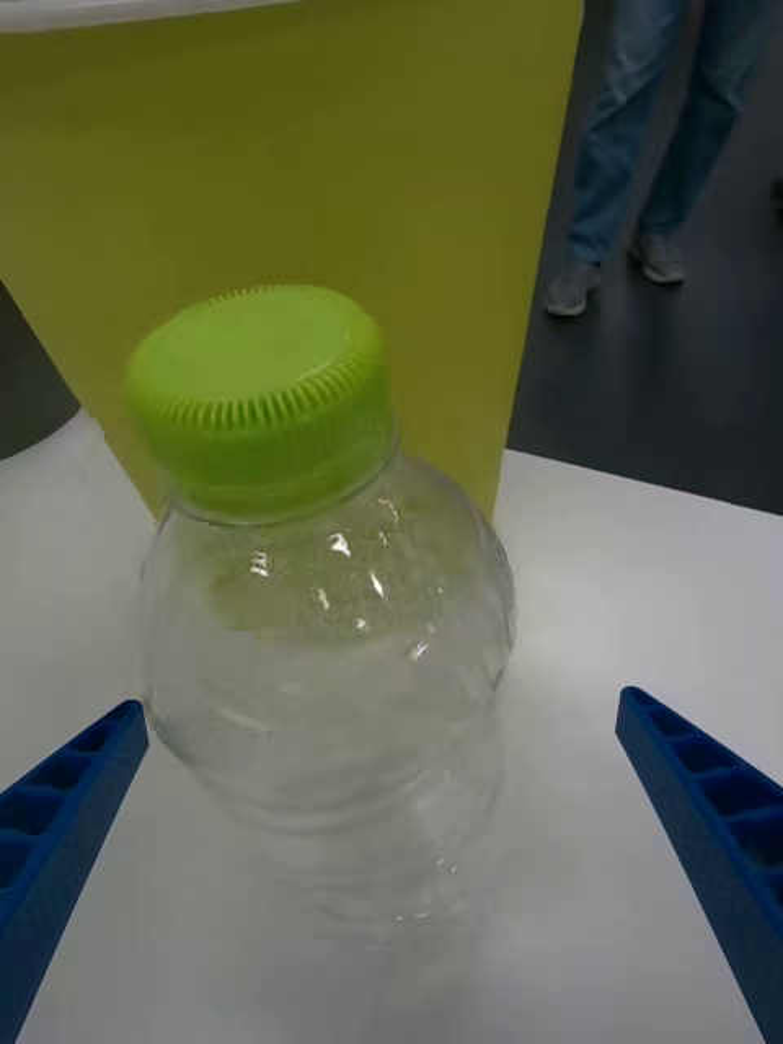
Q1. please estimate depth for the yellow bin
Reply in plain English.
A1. The yellow bin sits about 5.3 inches away.

